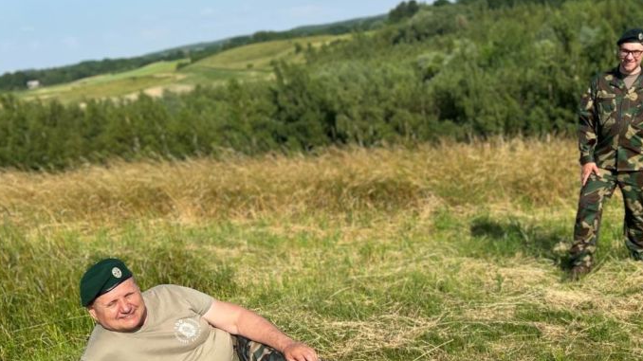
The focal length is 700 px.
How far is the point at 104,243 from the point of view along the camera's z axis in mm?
7214

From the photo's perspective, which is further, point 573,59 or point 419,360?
point 573,59

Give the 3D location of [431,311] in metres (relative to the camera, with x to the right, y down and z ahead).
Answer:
(0.71, 0.85, 4.43)

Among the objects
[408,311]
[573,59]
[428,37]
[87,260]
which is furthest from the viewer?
[428,37]

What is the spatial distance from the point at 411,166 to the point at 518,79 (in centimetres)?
838

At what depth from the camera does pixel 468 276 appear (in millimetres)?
5085

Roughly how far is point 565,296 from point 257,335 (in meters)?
2.18

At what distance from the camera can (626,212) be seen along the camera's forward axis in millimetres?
4964

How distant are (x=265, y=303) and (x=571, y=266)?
2247mm

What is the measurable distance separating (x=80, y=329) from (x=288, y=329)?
56.8 inches

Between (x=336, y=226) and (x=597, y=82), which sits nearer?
(x=597, y=82)

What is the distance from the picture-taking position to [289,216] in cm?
809

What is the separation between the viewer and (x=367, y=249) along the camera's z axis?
6.29m

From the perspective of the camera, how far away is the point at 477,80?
1710 cm

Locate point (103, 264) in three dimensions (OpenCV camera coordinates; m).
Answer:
(-0.87, 0.34, 2.92)

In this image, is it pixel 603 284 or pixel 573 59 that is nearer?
pixel 603 284

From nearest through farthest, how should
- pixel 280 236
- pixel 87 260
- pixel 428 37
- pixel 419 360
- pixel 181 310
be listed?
pixel 181 310 → pixel 419 360 → pixel 87 260 → pixel 280 236 → pixel 428 37

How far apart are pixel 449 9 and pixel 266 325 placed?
6014cm

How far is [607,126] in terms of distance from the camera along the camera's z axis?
4851mm

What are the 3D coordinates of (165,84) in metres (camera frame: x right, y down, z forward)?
(-12.07, -7.44, 56.71)

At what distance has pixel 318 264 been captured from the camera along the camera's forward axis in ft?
19.6

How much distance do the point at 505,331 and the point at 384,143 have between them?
7310 millimetres

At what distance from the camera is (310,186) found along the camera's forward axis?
335 inches
